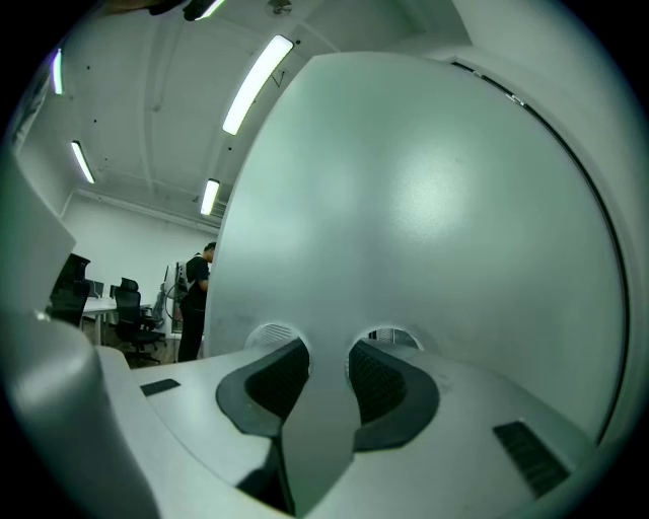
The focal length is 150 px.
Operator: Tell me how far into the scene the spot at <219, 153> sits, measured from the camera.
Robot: Somewhere near 2.13 metres.
